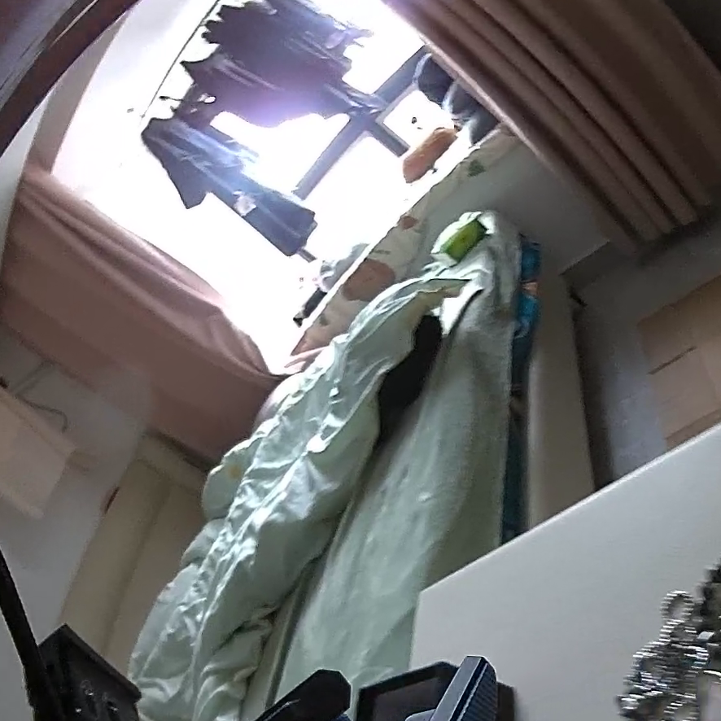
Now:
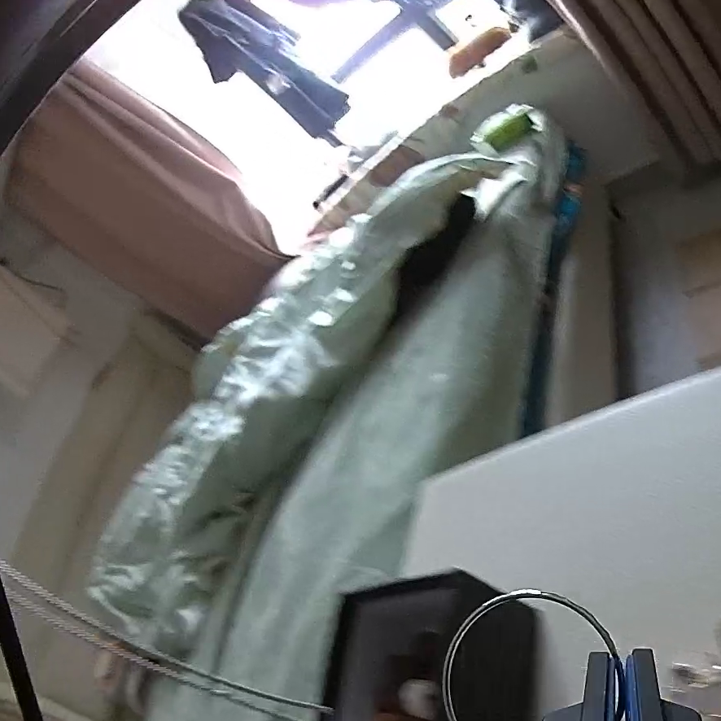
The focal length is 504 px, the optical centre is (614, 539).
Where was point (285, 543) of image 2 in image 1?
[308, 651]
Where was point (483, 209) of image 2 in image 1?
[448, 326]
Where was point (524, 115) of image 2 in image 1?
[475, 222]
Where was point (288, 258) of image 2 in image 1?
[277, 378]
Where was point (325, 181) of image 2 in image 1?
[303, 296]
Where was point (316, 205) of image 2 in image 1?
[297, 321]
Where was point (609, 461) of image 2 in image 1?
[554, 562]
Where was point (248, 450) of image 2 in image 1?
[264, 569]
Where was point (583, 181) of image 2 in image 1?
[539, 277]
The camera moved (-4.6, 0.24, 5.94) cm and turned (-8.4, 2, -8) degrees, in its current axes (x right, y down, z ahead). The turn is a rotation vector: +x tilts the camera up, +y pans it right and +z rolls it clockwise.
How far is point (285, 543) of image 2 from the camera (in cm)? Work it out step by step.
Match in image 1: (308, 651)
Lens distortion: too large to triangulate
Estimated depth ≈ 48.2 cm
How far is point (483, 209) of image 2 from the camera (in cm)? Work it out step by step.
Match in image 1: (448, 326)
Lens distortion: too large to triangulate
Estimated depth ≈ 64.1 cm
